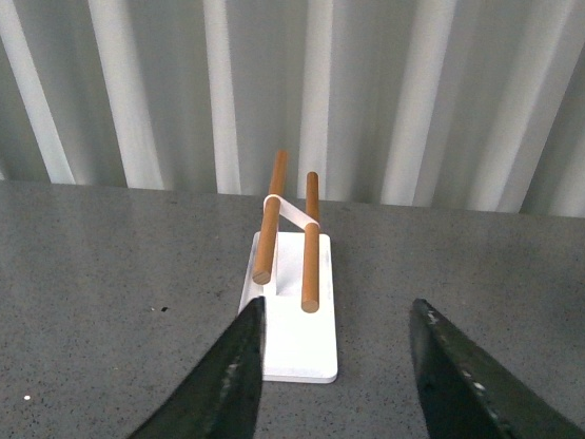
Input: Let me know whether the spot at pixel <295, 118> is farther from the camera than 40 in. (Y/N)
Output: N.
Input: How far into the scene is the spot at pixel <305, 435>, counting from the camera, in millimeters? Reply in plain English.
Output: In camera coordinates, the spot at pixel <305, 435> has a depth of 358 mm.
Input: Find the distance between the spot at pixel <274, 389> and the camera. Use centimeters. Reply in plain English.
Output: The z-distance from the camera to the spot at pixel <274, 389> is 39.6 cm.
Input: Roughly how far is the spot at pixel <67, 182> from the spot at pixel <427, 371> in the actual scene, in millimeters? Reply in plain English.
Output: The estimated distance from the spot at pixel <427, 371> to the spot at pixel <67, 182> is 779 mm.
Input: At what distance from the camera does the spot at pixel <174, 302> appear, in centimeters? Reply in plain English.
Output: The spot at pixel <174, 302> appears at a camera distance of 49.6 cm.
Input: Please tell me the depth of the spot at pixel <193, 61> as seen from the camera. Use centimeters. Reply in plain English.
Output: In camera coordinates, the spot at pixel <193, 61> has a depth of 63.8 cm.
